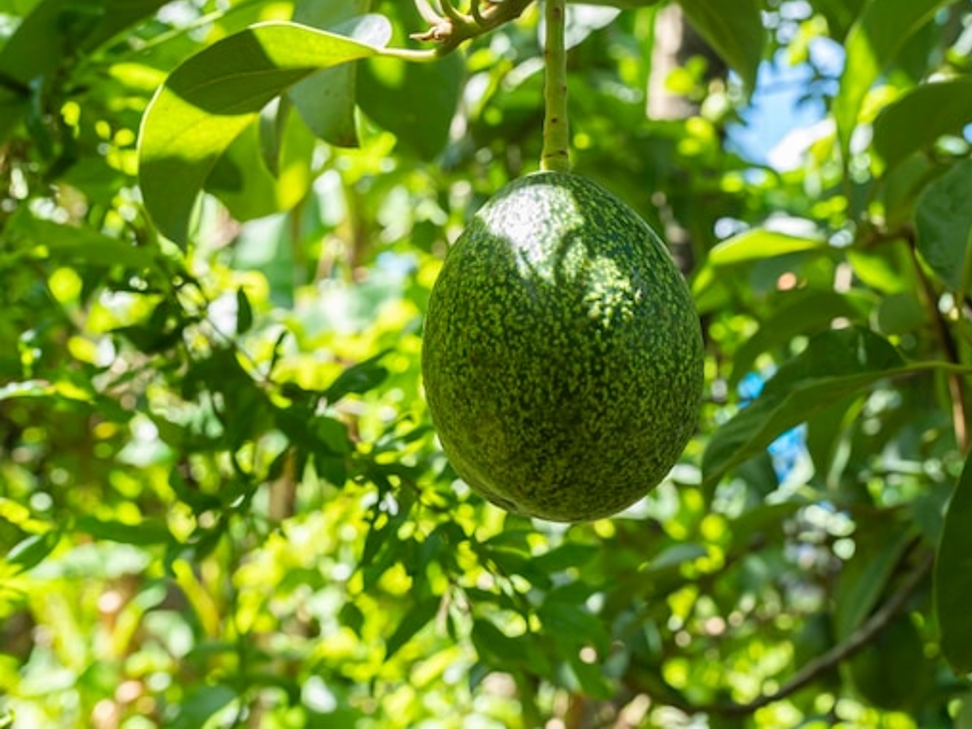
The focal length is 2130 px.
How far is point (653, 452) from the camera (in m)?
0.671
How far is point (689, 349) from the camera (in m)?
0.689
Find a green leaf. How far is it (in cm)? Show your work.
Pixel: (222, 108)
Edge pixels: (142, 186), (381, 18)
Apparent size = sqrt((381 - 142)**2 + (186 - 18)**2) = 292 px
True size ~ 10.3 cm
Distance from the camera = focal length * true size / apparent size = 2130 * 10.3 / 292 = 75.1 cm
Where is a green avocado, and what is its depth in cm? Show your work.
Pixel: (561, 353)
Edge pixels: (546, 173), (573, 517)
Apparent size = sqrt((573 - 546)**2 + (517 - 173)**2) = 345 px
True size ~ 10.9 cm
Distance from the camera = focal length * true size / apparent size = 2130 * 10.9 / 345 = 67.3 cm
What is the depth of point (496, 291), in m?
0.675
